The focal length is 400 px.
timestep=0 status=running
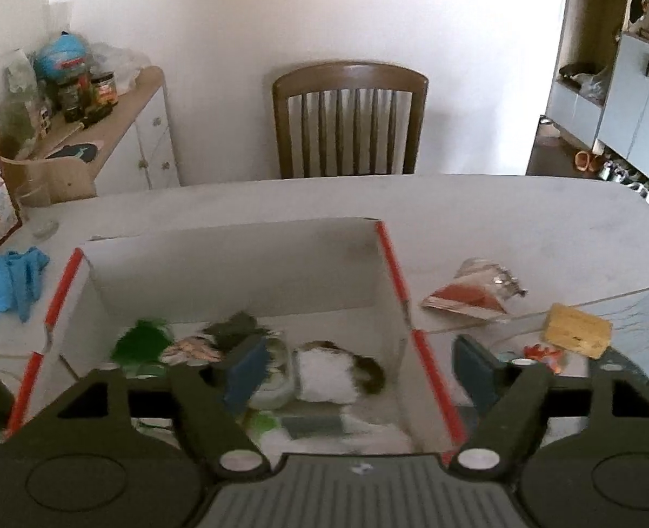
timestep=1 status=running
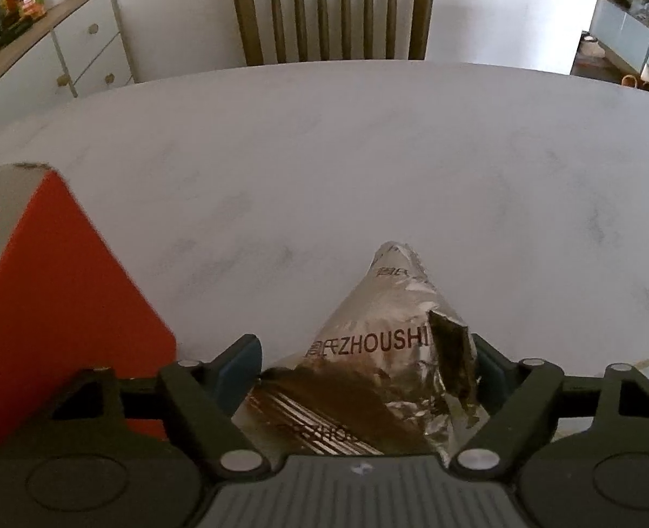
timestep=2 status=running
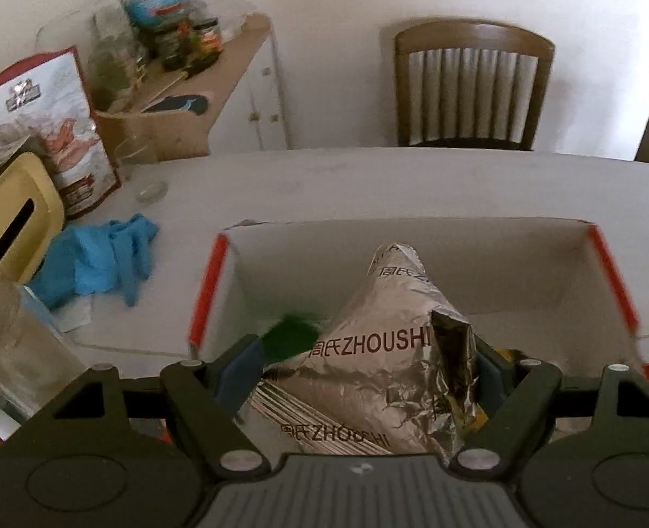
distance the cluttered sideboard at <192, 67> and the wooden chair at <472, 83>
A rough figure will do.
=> 74 centimetres.
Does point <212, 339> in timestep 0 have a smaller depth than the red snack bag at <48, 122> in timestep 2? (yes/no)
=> Yes.
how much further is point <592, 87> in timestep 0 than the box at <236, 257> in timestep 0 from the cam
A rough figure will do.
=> 179 centimetres.
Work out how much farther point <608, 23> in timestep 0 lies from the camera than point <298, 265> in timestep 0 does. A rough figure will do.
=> 167 centimetres.
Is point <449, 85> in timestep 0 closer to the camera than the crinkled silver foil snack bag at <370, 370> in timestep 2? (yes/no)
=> No.
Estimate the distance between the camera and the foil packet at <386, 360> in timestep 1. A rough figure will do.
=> 12 centimetres.
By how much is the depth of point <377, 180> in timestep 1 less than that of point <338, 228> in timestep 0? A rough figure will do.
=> 10 centimetres.
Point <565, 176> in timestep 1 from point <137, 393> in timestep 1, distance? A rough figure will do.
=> 26 centimetres.
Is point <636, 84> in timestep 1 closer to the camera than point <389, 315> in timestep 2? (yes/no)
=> No.
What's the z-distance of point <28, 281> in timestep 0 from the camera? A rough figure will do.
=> 42 centimetres.
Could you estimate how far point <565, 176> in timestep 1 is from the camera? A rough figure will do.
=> 23 centimetres.
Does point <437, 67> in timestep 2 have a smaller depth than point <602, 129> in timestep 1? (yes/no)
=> No.
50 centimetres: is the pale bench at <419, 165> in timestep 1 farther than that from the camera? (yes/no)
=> No.
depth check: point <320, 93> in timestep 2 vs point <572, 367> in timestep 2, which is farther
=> Point <320, 93> in timestep 2.
